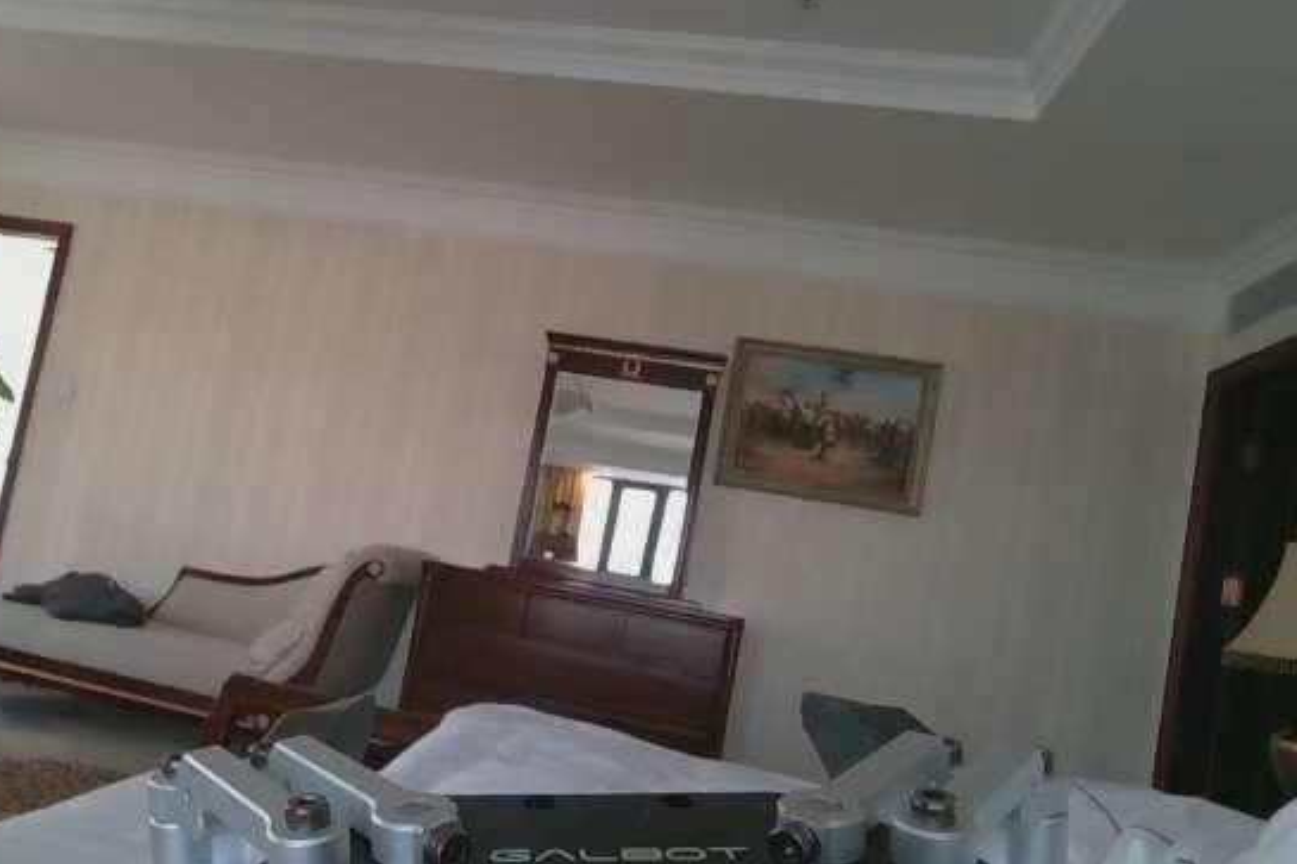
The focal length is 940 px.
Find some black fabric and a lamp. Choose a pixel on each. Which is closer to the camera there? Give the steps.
Black fabric: pixel (94, 598), depth ≈ 356.4 cm
Lamp: pixel (1252, 650), depth ≈ 221.8 cm
Compare the depths: 221.8 < 356.4
Closer to the camera: lamp
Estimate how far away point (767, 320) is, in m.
3.734
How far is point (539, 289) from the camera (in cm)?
389.9
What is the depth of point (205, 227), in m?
4.169
